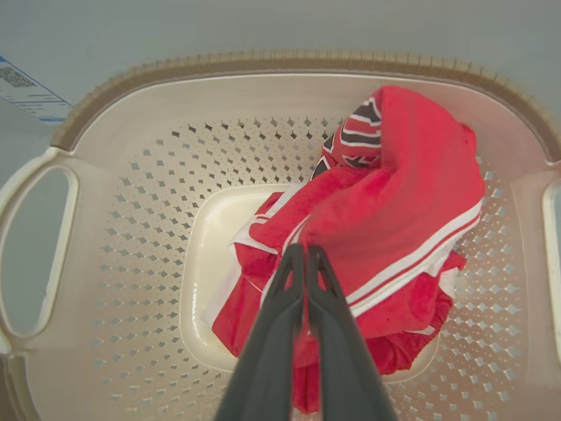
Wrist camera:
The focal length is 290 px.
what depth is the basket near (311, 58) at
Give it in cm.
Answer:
16.5 centimetres
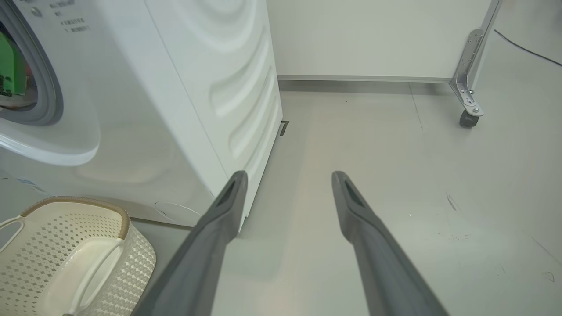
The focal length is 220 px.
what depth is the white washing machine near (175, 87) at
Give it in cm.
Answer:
25.6 centimetres
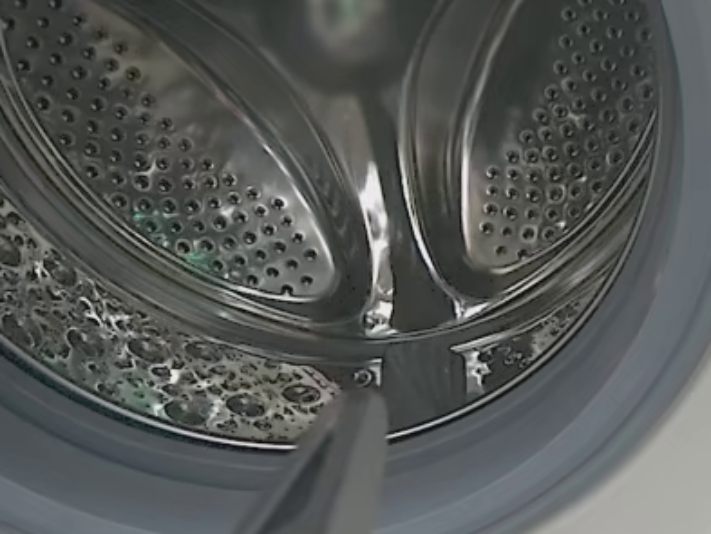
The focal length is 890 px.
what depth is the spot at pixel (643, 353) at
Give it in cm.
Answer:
27.8 centimetres
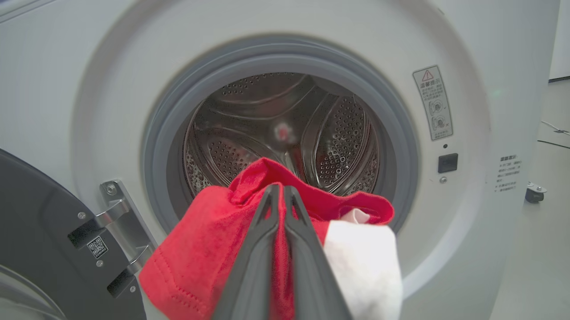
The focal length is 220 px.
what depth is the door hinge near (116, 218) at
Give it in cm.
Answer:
24.1 centimetres
